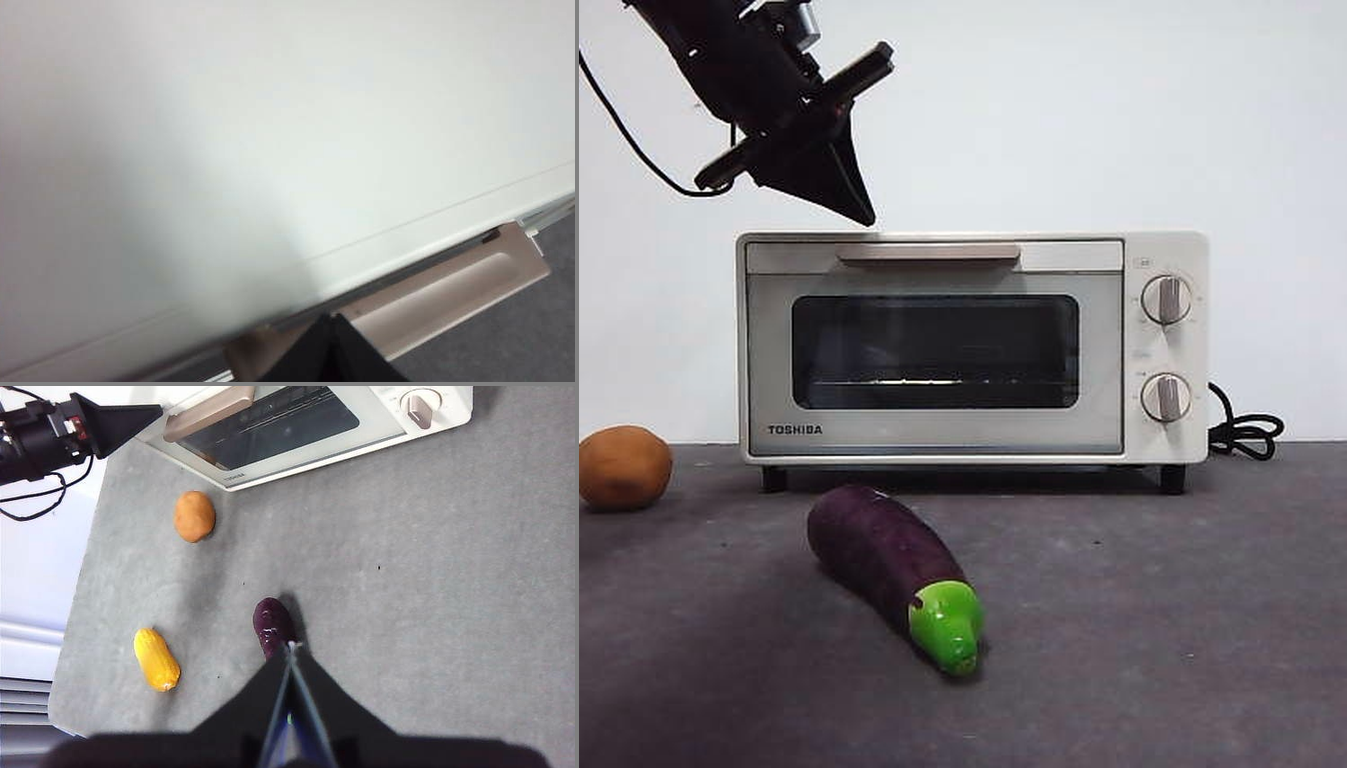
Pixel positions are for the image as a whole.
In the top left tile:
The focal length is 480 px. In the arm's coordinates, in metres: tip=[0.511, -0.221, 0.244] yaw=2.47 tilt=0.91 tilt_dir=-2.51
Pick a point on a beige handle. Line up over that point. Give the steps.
Beige handle: at (450, 296)
Going straight down, the gripper lands at: (312, 366)
Error right in the image ≈ 0.053 m
Error up in the image ≈ 0.031 m
Image right, in the arm's axes = (cos(yaw), sin(yaw)) = (cos(2.47), sin(2.47)) = (-0.783, 0.622)
Image up, in the arm's axes = (-sin(yaw), cos(yaw)) = (-0.622, -0.783)
Move = error right × image right + error up × image up = 0.053 × (-0.783, 0.622) + 0.031 × (-0.622, -0.783) = (-0.061, 0.009) m
Goal = tip + move = (0.511, -0.221) + (-0.061, 0.009) = (0.450, -0.212) m
Length of the move = √((-0.061)² + 0.009²) = 0.062 m
Lined up already (within 0.02 m)? 0.062 ≥ 0.02, so no
